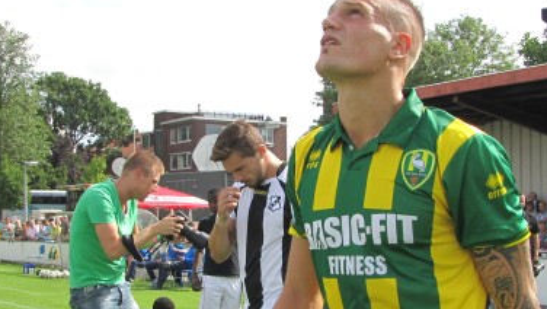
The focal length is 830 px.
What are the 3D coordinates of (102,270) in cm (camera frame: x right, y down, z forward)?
(-132, 89, 633)

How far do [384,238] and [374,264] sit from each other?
3.3 inches

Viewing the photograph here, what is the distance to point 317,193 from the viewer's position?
2528 mm

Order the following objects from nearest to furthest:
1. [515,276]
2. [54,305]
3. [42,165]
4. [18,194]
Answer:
[515,276] < [54,305] < [18,194] < [42,165]

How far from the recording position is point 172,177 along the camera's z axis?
69.1m

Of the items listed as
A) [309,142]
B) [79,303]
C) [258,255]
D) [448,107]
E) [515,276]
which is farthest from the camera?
[448,107]

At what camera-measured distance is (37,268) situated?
98.2 feet

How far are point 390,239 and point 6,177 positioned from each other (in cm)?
6350

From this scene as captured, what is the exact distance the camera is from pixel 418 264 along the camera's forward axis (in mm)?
2309

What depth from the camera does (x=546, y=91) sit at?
19.7 meters

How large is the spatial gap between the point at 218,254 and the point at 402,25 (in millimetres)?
3203

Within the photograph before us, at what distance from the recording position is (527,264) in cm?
226

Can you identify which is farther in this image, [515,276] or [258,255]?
[258,255]

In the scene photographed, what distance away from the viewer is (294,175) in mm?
2723

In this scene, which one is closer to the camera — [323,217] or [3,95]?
[323,217]

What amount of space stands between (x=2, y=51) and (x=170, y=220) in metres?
68.5

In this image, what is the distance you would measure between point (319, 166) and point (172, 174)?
69.2 metres

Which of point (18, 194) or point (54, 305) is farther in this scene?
point (18, 194)

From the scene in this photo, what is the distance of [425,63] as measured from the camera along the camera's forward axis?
72006 millimetres

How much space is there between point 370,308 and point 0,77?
72279 millimetres

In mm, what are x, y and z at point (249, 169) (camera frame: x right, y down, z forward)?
(-150, 98, 5184)

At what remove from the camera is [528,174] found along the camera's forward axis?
864 inches

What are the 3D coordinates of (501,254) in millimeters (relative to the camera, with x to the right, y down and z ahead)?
(620, 272, 2242)
